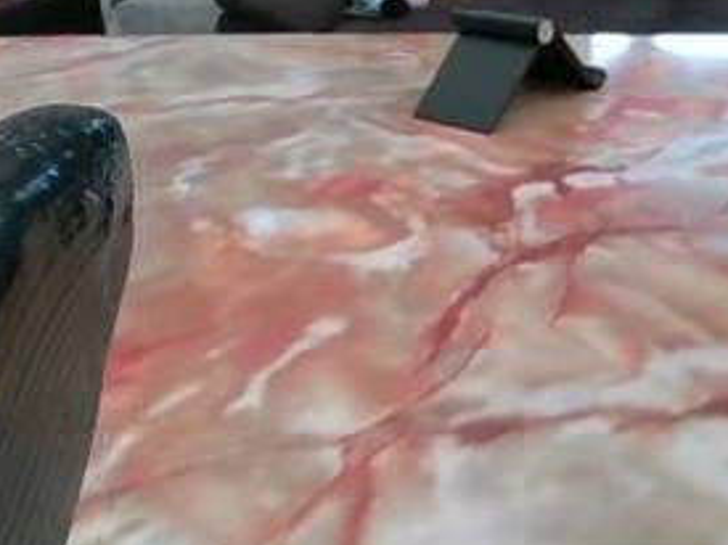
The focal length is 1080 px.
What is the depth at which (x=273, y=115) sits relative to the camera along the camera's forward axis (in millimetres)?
714

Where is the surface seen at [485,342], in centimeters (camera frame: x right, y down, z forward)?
(4.7, 2.7, 42.6)

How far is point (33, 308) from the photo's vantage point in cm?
7.2

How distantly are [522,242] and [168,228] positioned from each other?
183mm

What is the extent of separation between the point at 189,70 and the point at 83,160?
784 mm

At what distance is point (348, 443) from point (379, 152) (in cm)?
29.0

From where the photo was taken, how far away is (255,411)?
0.396 m

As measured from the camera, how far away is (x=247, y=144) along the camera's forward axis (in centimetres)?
66.2

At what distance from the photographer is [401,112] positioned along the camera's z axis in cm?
69.7

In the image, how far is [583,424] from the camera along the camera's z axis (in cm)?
37.3

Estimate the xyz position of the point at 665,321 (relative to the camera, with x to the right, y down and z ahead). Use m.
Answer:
(0.119, 0.019, 0.432)

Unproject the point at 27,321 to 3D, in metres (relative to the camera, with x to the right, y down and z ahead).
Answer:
(-0.023, 0.003, 0.072)

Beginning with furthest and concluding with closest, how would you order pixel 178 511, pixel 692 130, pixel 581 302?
1. pixel 692 130
2. pixel 581 302
3. pixel 178 511

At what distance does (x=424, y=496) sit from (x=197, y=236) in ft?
0.785

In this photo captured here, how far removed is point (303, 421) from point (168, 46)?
2.010ft

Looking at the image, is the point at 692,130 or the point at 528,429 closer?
the point at 528,429

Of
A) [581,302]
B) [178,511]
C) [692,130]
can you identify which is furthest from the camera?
[692,130]

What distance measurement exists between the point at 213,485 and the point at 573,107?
40.9cm

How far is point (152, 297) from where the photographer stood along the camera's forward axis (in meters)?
0.485

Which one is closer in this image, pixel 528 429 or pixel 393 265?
pixel 528 429

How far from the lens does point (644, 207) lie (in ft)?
1.752

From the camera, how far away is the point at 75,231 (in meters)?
0.083

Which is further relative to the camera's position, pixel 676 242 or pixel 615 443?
pixel 676 242
